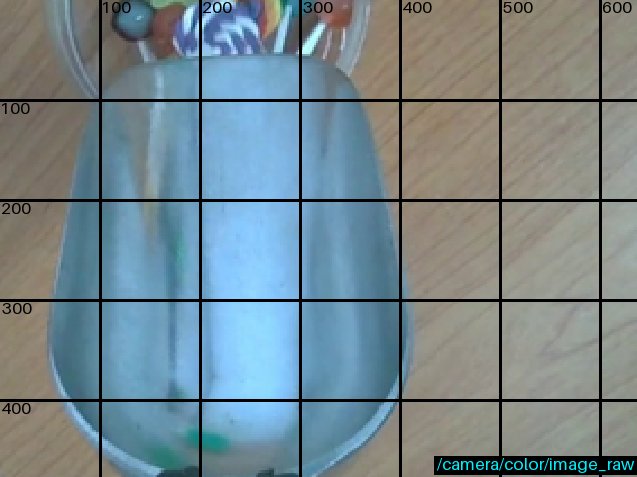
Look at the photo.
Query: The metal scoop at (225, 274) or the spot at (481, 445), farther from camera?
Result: The spot at (481, 445)
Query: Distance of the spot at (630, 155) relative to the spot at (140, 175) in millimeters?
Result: Approximately 173 mm
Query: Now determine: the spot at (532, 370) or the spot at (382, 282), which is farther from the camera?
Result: The spot at (532, 370)
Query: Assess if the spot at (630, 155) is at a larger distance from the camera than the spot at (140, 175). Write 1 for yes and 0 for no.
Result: 1
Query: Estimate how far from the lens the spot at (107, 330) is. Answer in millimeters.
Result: Approximately 113 mm
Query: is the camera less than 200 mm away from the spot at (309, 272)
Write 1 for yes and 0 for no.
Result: 1
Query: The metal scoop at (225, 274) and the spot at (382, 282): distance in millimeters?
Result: Approximately 26 mm
